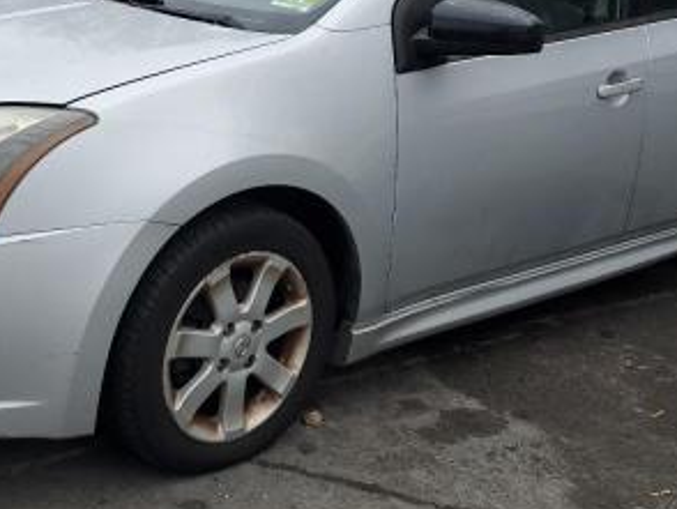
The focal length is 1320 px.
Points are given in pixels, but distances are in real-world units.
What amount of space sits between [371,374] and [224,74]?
128cm

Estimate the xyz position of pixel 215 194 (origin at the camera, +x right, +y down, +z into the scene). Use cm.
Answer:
(-29, -14, 306)

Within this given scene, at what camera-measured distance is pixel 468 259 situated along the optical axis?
3.85 meters

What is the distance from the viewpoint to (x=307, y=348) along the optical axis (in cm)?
346

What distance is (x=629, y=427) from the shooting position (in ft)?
12.9

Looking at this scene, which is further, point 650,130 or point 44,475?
point 650,130

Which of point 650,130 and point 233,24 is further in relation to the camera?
point 650,130

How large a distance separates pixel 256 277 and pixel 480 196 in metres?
0.83

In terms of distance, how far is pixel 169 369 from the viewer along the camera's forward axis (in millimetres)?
3152

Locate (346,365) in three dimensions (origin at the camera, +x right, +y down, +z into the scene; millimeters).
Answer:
(21, 304, 3677)

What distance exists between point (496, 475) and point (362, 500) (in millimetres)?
415

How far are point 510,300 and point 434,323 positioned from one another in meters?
0.35

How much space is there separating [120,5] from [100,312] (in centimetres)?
108

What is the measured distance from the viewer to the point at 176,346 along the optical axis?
10.3ft

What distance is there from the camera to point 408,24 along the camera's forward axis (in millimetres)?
3541

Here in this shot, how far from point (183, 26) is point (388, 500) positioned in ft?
4.33

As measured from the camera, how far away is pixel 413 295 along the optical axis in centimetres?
374

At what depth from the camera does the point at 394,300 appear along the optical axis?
3681mm

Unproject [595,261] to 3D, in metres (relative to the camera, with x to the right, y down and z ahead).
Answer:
(0.84, 0.02, 4.39)

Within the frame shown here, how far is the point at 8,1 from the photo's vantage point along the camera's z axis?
366 cm
